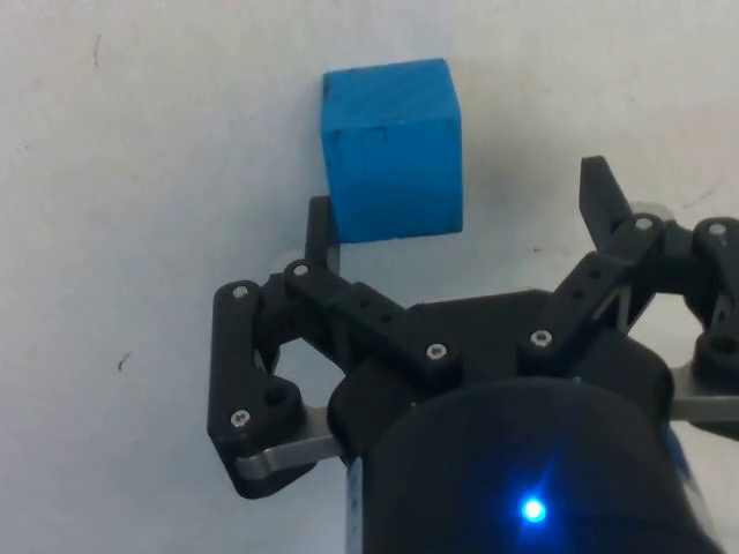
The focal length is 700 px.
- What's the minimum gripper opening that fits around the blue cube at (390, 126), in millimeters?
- Roughly 47 millimeters.
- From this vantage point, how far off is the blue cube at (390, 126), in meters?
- It's roughly 0.237 meters from the lens.
